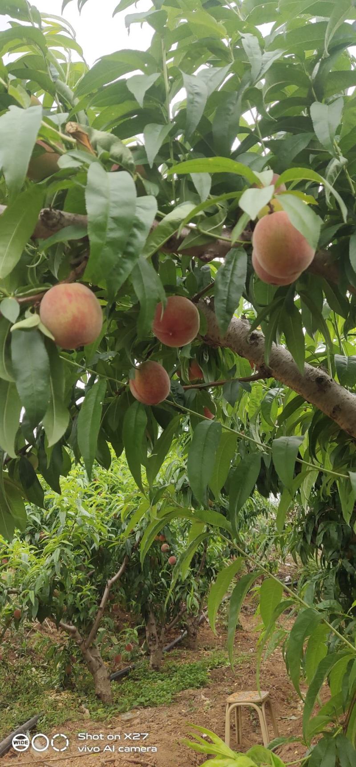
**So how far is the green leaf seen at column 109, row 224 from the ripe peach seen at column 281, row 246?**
roughly 19 centimeters

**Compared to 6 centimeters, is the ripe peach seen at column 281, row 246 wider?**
yes

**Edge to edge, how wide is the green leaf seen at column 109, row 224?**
roughly 5 centimeters

